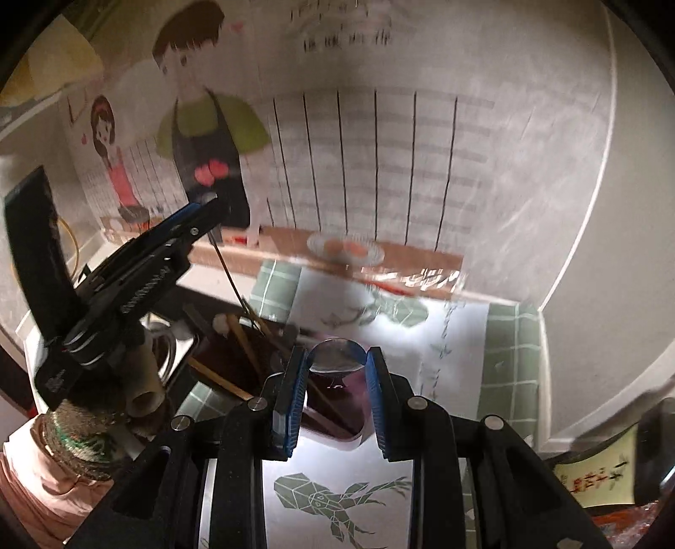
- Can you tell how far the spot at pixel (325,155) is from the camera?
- 28.2cm
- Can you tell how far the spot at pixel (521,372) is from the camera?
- 25.1cm
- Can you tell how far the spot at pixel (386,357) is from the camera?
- 34.6cm
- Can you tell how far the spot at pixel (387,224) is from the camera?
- 31.9cm
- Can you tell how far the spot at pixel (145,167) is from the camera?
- 39.9cm
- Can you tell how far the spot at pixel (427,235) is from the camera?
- 30.7cm
